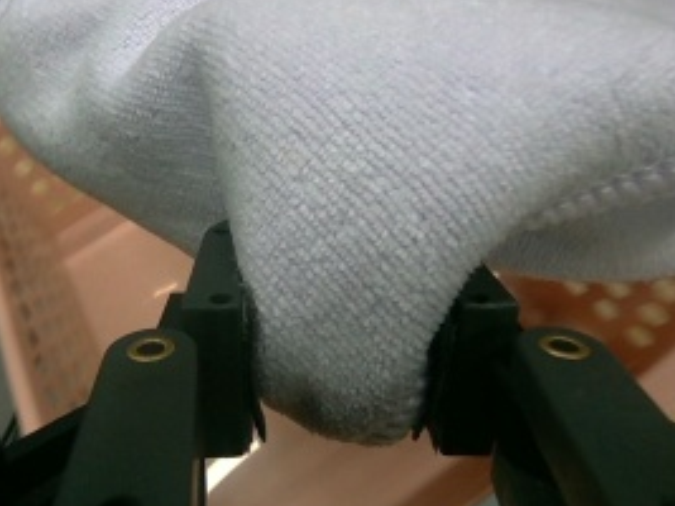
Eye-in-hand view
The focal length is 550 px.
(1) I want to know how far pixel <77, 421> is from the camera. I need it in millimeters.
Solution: 68 millimeters
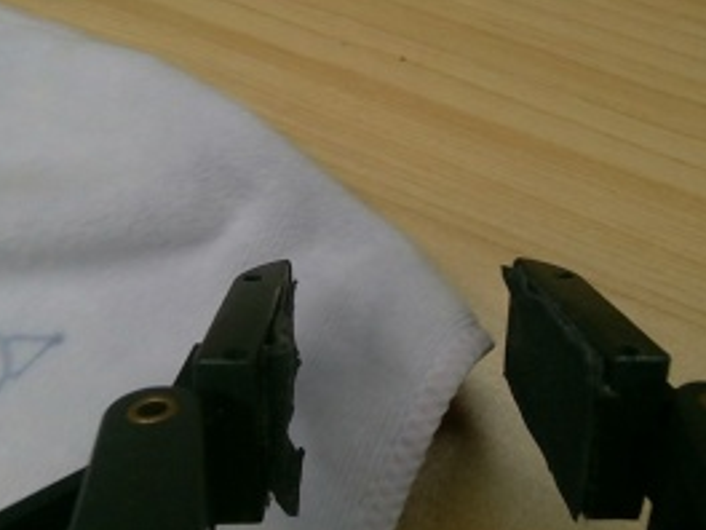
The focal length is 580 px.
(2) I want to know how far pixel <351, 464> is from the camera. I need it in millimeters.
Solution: 95 millimeters
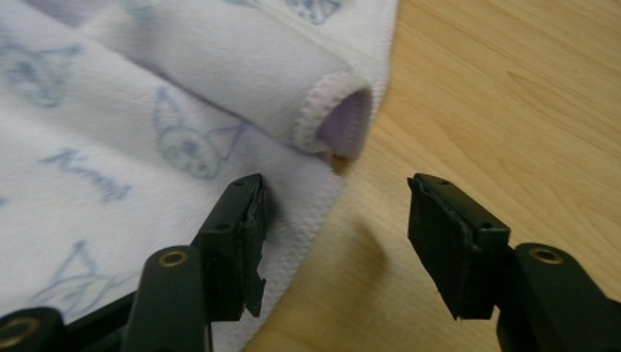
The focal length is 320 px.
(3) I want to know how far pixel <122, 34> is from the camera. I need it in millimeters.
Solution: 108 millimeters
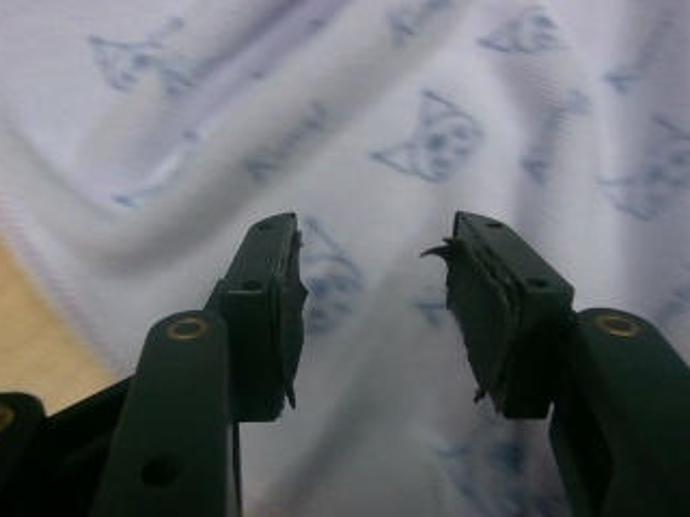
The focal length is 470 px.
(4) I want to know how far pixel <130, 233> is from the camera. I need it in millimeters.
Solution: 126 millimeters
